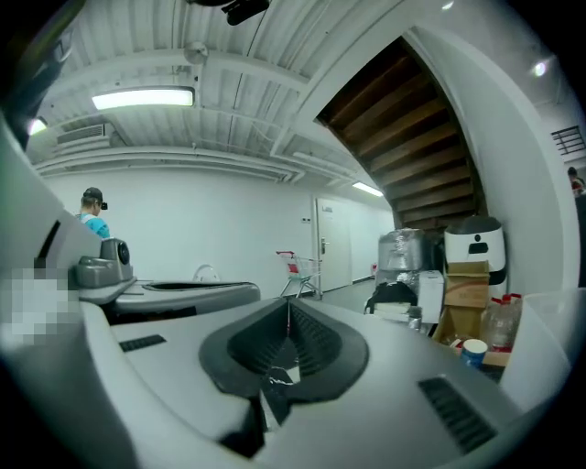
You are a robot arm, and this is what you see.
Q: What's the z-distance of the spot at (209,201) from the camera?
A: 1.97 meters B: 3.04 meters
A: A
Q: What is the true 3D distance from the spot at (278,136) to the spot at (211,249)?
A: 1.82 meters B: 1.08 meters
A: A
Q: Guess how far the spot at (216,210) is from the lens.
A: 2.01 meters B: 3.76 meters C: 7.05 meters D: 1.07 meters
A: A
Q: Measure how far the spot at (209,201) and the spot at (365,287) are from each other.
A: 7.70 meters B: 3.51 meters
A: B
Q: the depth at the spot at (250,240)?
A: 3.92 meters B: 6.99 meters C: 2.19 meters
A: C
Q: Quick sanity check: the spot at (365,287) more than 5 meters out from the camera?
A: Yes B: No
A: B
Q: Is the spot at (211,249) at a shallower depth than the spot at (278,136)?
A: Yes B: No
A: B
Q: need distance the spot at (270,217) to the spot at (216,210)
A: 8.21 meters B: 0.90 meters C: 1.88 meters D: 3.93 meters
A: B
